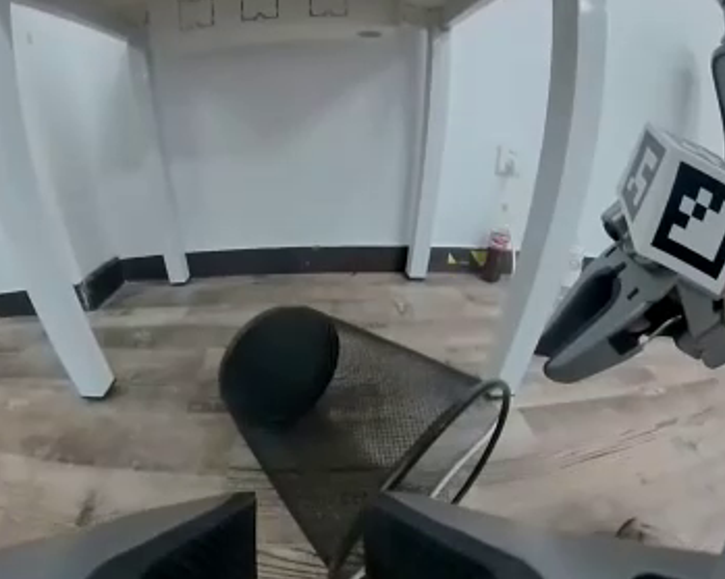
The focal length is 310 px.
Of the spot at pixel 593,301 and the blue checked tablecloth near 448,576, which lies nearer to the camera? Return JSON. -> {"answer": null}
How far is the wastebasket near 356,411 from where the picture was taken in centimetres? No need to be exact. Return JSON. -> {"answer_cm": 47}
